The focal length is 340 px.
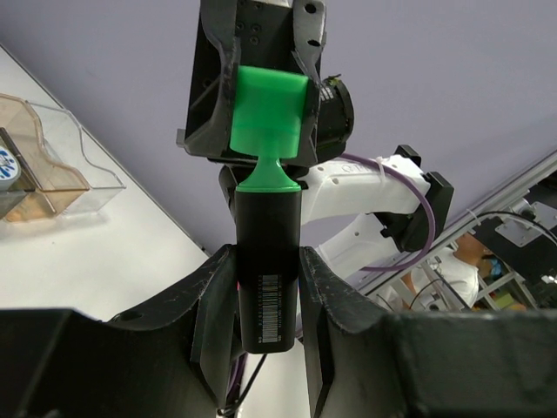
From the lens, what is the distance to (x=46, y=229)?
1.445 ft

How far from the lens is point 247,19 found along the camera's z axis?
20.2 centimetres

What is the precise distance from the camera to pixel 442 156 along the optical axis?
74.6 centimetres

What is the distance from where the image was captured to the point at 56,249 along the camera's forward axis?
43.2cm

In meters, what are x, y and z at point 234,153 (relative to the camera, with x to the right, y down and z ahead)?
(-0.026, -0.034, 0.191)

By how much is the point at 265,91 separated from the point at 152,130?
68.1 cm

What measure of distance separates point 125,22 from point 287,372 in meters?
0.781

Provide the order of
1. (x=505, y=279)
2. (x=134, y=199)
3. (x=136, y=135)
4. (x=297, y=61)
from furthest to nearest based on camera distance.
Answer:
1. (x=505, y=279)
2. (x=136, y=135)
3. (x=134, y=199)
4. (x=297, y=61)

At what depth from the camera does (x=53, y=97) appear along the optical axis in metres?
0.688

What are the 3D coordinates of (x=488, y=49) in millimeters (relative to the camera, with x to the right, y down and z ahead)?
(413, -327, 670)

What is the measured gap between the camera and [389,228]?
45.3 centimetres

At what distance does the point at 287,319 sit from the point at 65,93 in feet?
2.558

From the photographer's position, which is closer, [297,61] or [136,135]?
[297,61]

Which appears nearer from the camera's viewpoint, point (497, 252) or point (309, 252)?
point (309, 252)

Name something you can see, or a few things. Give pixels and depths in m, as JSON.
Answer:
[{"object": "green cap", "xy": [268, 122], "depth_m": 0.124}, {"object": "tan insert", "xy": [51, 165], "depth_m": 0.462}, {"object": "black-bodied highlighter", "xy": [268, 262], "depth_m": 0.139}]

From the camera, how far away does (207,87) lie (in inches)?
7.14

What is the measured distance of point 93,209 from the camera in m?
0.529

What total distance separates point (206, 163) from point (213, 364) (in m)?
0.704
